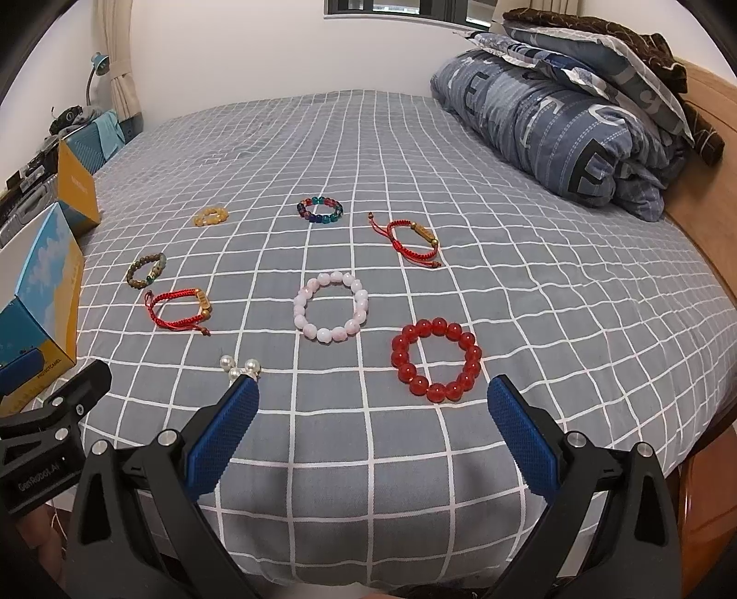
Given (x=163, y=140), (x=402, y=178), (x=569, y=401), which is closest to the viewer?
(x=569, y=401)

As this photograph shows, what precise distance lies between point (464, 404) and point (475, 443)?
3.1 centimetres

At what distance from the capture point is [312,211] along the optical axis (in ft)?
1.173

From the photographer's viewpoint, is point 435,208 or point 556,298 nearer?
point 556,298

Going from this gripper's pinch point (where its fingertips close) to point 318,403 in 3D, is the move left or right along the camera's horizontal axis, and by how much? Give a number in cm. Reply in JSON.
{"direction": "left", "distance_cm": 4.1}

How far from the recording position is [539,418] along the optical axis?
0.076 meters

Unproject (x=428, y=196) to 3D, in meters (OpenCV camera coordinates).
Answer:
(0.078, -0.157, 0.404)

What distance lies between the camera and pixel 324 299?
0.250m

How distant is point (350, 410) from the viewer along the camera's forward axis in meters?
0.178

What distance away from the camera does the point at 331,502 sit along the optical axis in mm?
133

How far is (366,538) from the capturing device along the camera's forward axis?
119mm

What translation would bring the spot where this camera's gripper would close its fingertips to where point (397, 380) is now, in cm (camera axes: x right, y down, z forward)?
(1.4, 2.1, 6.9)

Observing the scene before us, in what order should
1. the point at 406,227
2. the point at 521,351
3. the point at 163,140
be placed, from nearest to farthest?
the point at 521,351 → the point at 406,227 → the point at 163,140

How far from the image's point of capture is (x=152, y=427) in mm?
142

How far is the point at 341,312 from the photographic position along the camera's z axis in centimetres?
24.1

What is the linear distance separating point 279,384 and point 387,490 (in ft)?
0.339

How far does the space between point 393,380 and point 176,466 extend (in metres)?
0.160

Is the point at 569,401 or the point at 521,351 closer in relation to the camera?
the point at 569,401

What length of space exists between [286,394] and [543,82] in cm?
78.7

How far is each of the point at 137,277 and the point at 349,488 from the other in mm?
328

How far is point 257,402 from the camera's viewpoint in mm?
105

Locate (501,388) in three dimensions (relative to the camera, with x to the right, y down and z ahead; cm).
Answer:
(4.8, 3.4, 9.9)

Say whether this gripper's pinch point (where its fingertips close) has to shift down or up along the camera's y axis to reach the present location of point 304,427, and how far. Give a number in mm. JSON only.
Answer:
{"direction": "down", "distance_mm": 45}

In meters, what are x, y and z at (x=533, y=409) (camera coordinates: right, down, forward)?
(0.054, 0.037, 0.082)

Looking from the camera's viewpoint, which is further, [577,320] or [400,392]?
[577,320]

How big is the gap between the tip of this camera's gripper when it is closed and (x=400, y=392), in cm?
6.9

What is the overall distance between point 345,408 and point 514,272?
225 millimetres
